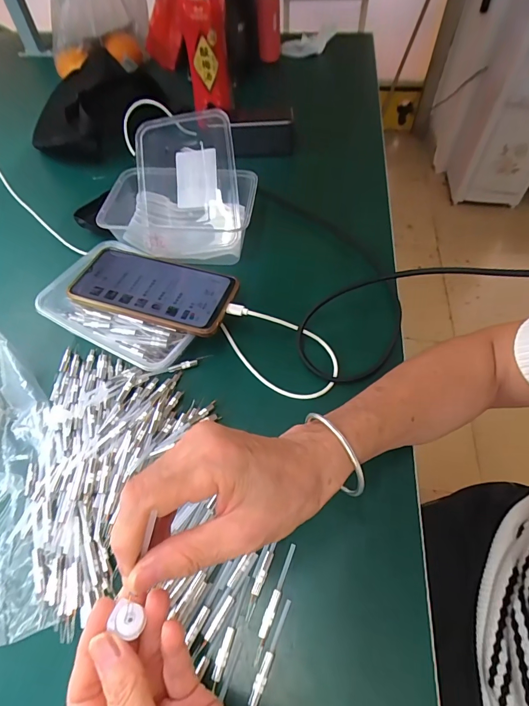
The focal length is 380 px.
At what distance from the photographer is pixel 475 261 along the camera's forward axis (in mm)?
1664

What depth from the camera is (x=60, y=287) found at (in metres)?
0.405

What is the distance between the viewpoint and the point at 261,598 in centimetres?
26.3

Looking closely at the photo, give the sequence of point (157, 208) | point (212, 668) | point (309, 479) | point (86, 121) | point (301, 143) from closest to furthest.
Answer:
1. point (309, 479)
2. point (212, 668)
3. point (157, 208)
4. point (86, 121)
5. point (301, 143)

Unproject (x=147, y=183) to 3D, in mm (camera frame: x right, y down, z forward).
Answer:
(-152, -221, 491)

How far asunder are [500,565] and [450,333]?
3.878ft

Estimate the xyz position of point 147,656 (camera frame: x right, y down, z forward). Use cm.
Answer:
(-6.5, 16.9, 21.1)

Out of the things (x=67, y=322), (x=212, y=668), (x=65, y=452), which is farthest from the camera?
(x=67, y=322)

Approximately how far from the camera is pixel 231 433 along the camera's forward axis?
207 mm

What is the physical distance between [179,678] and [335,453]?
0.148 meters

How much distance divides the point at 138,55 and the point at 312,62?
46.9 centimetres

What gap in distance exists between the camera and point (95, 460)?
1.009 ft

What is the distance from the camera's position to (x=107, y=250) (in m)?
0.427

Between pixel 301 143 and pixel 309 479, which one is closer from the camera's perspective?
pixel 309 479

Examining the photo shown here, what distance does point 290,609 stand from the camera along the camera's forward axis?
0.850 ft

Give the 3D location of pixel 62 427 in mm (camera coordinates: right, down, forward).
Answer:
(-177, 66, 332)

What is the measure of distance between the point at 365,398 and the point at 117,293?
0.866ft

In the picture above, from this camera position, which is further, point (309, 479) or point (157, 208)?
point (157, 208)

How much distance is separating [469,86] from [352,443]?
6.515ft

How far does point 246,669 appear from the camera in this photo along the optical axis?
0.800ft

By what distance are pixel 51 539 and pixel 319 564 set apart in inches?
7.83

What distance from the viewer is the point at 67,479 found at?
11.79 inches
